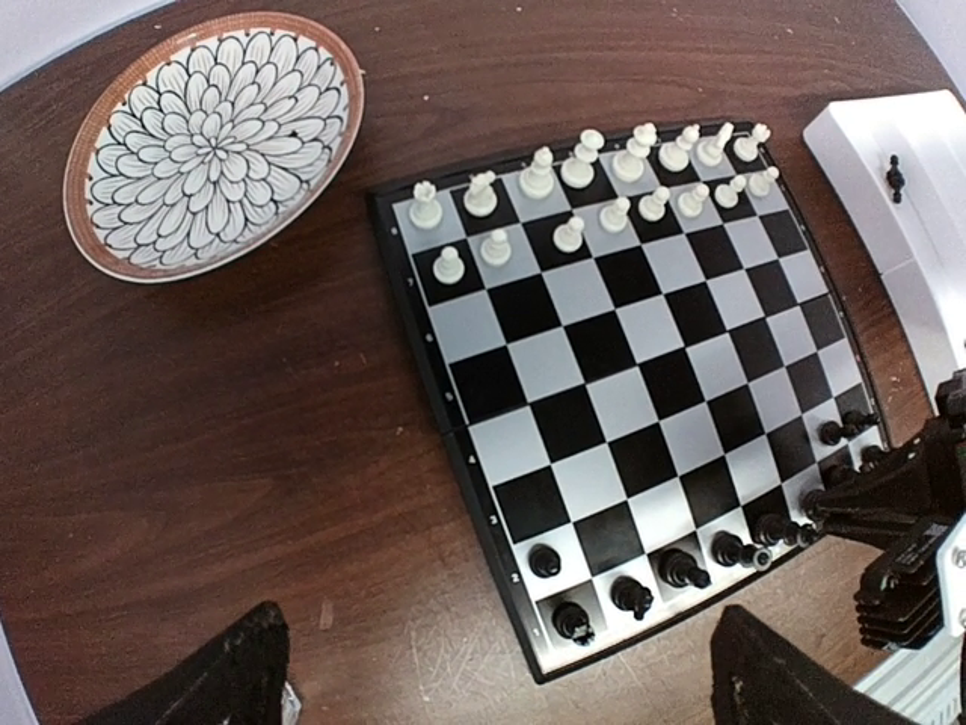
**Question:** How far is the white chessmen @ (575,172) from my fingertips? No need to be exact. Write numbers in words.
**Answer:** Twenty-six centimetres.

**Question:** I want to know how far the small black pawn @ (628,595) is from the camera. No need to be exact. Write numbers in words.
**Answer:** Twenty-four centimetres.

**Question:** How far are the tips of the gripper jaws from the board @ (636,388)? No need to be exact. Write numbers in words.
**Answer:** Nineteen centimetres.

**Question:** How far are the fingers' ends from the round patterned plate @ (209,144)? No need to be exact. Write numbers in words.
**Answer:** Thirty-three centimetres.

